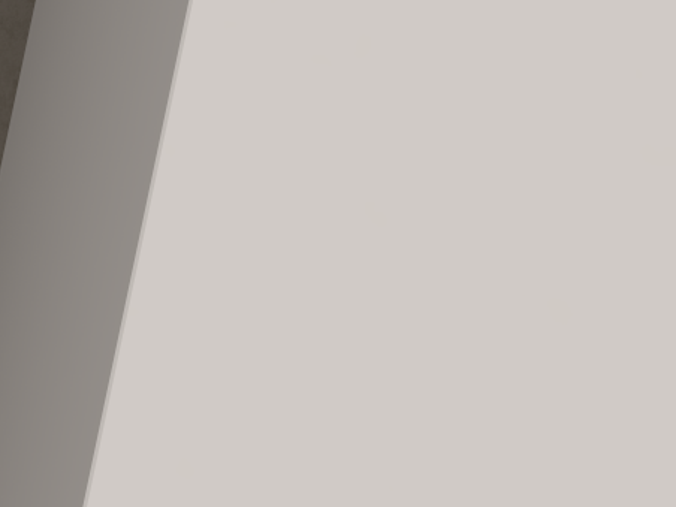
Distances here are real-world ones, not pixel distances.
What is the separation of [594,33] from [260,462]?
0.27m

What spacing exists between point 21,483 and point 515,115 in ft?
1.13

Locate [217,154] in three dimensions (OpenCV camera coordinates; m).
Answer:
(-0.06, -0.05, 0.61)

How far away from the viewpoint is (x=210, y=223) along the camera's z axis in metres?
0.61

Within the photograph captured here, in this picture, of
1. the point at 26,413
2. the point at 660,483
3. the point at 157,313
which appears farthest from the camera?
the point at 26,413

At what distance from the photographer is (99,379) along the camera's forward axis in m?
0.61

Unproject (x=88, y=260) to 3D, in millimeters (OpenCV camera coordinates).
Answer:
(-132, 4, 695)

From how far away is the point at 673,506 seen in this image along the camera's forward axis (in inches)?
27.7

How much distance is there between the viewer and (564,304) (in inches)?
26.6

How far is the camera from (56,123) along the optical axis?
90 cm

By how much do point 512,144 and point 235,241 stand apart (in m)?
0.15

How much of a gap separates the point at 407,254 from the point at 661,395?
0.53ft

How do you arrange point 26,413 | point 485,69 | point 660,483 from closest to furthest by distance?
point 485,69 → point 660,483 → point 26,413

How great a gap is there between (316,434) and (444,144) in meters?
0.15

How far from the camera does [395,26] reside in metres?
0.64

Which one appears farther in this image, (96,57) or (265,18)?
(96,57)

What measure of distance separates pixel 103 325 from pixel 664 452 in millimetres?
299

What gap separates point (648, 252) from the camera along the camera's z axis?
69 cm

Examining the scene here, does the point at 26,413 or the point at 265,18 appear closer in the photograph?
the point at 265,18

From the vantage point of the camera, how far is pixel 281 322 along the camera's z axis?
62cm

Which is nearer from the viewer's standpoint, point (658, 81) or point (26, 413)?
point (658, 81)

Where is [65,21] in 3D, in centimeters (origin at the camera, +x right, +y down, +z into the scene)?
(-20, -17, 96)

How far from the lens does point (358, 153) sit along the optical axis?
0.63 m
